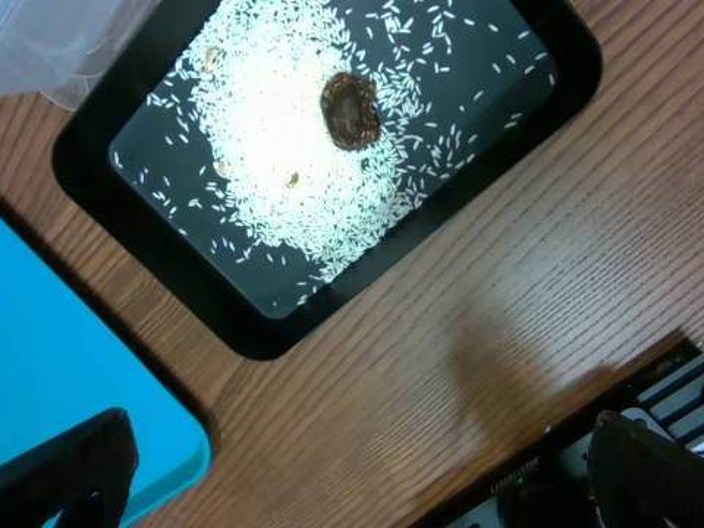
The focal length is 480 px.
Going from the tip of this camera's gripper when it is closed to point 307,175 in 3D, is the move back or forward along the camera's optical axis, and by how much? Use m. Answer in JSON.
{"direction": "forward", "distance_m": 0.211}

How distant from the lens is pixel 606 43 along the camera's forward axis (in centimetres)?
26.2

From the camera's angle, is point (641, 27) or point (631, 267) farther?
point (631, 267)

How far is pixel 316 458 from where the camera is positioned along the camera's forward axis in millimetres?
392

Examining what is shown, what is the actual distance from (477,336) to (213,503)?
0.921 ft

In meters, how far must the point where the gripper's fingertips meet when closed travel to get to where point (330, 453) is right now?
0.318

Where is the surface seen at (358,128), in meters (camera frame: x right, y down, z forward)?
(0.004, -0.081, 0.284)

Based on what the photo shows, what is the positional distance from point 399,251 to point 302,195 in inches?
2.86

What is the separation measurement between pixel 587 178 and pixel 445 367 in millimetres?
161

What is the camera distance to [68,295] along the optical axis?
1.186 feet

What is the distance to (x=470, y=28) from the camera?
265mm

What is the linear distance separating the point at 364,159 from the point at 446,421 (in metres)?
0.209

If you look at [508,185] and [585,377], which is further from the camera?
[585,377]

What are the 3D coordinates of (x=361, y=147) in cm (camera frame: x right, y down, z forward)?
(0.6, -7.2, 29.5)

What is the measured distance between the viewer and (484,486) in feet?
1.075

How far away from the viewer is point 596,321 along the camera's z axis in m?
0.323

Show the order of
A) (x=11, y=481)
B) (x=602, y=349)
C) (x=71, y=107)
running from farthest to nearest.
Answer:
(x=602, y=349) → (x=71, y=107) → (x=11, y=481)

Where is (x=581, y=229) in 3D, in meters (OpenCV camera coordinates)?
(0.147, -0.022, 0.301)

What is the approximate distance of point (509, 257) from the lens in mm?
313

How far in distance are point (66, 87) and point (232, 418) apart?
266 mm

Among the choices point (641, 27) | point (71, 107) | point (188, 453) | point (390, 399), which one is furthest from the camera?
point (188, 453)

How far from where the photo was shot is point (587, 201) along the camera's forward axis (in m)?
0.295

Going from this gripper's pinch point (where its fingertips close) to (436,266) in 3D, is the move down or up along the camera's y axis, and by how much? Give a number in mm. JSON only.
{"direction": "up", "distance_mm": 33}

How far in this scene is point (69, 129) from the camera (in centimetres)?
27.6

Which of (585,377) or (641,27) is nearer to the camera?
(641,27)

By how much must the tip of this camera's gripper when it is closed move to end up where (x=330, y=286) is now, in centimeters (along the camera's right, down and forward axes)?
(-1.6, -1.9, 23.5)

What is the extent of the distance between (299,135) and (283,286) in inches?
4.15
